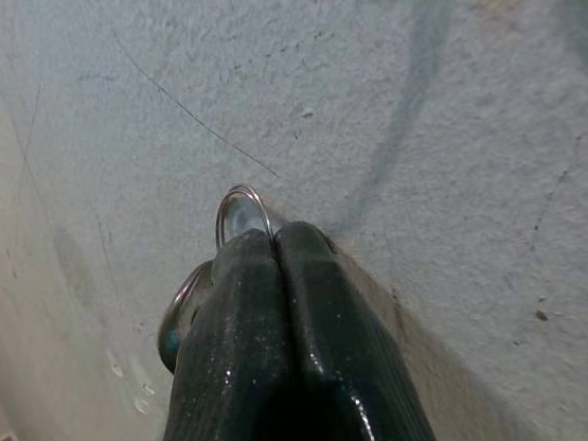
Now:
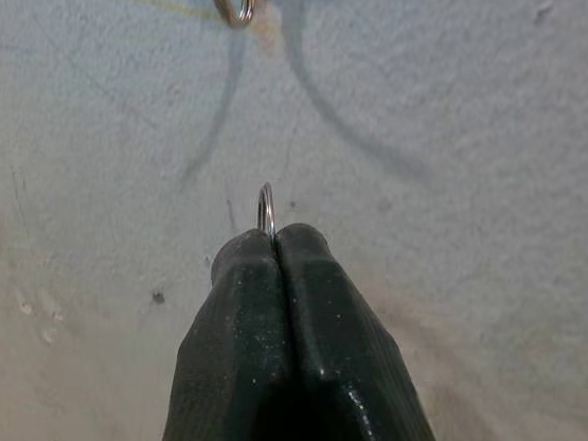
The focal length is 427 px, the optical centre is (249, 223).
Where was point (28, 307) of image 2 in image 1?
[119, 370]
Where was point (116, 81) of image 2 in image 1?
[214, 106]
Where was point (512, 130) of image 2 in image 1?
out of view
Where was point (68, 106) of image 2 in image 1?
[155, 144]
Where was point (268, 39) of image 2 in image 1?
[503, 0]
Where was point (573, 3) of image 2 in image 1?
out of view
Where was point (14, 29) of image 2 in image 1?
[94, 52]
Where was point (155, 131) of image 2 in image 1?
[270, 177]
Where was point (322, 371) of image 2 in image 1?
on the gripper
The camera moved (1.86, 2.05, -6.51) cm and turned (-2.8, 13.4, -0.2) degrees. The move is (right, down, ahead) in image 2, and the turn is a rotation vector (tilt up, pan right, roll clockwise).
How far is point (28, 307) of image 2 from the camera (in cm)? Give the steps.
Match in image 1: (119, 370)
Lens distortion: small
Without the rotation = (119, 370) rotated by (2.8, -13.4, 0.2) degrees = (2, 361)
Disparity in y = 361 - 307 = 54 px
Pixels from centre = 361 - 223 = 138 px
Depth = (focal length · move down - pixels from centre · move ahead) / disparity = (427 · 2.05 - 138 · (-6.51)) / 54 = (875.35 - (-898.38)) / 54 = 1773.73 / 54 = 32.8 cm
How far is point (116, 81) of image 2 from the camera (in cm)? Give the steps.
Match in image 1: (214, 106)
Lens distortion: small
Without the rotation = (214, 106) rotated by (2.8, -13.4, 0.2) degrees = (109, 77)
Disparity in x = 109 - 116 = -7 px, too small to triangulate
Depth ≈ 18.7 cm
